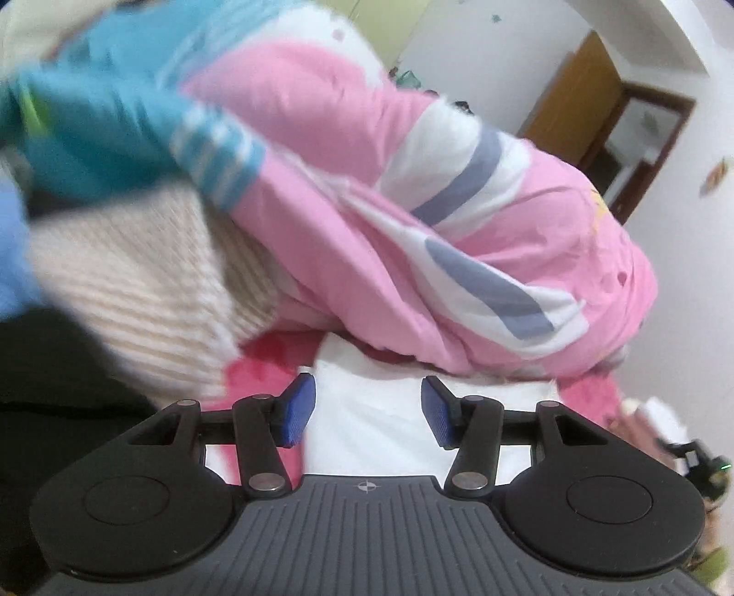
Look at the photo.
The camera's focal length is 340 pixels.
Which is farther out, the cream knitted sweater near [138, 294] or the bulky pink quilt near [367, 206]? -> bulky pink quilt
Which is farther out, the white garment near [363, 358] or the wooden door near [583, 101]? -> wooden door
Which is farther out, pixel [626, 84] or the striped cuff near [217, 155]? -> pixel [626, 84]
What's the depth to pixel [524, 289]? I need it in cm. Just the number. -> 43.4
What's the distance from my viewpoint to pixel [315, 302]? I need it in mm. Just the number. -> 409
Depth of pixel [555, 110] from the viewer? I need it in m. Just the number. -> 1.802
